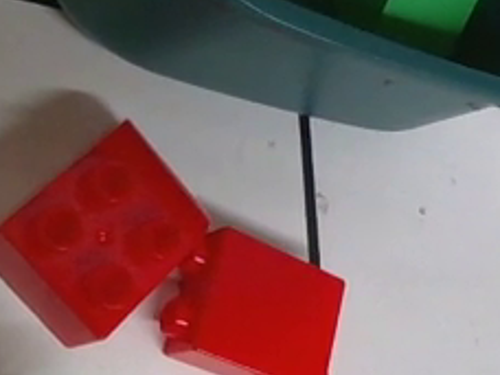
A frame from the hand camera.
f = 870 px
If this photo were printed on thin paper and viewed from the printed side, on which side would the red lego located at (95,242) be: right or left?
left
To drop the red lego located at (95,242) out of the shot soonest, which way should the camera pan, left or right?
right
